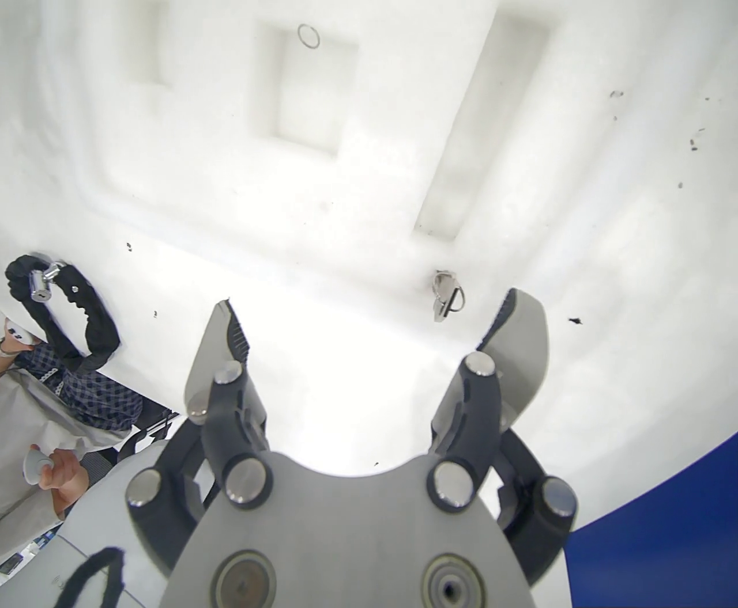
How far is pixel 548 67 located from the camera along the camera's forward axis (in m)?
0.088

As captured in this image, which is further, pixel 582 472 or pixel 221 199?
pixel 582 472

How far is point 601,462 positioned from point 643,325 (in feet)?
0.455

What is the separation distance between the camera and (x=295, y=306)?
0.229m

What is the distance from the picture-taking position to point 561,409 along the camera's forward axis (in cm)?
19.5

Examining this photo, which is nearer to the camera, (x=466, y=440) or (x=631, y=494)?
(x=466, y=440)

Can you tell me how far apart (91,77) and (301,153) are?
5.55 inches

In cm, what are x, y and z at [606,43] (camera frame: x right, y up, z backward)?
(8.3, 8.4, -7.9)

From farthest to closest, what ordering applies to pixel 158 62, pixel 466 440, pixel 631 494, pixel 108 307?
1. pixel 108 307
2. pixel 631 494
3. pixel 158 62
4. pixel 466 440

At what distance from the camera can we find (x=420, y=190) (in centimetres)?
12.5

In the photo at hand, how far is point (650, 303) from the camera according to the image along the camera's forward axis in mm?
141

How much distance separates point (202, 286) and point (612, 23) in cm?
30.0

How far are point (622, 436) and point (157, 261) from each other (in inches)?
16.53

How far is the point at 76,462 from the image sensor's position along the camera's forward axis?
695 mm

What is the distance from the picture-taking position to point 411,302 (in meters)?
0.154

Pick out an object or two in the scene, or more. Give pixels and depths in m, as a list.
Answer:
- foam tray (373, 171): 0.127 m

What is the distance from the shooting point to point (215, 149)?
5.77 inches

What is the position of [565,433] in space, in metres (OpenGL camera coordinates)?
(0.163, -0.109, -0.205)
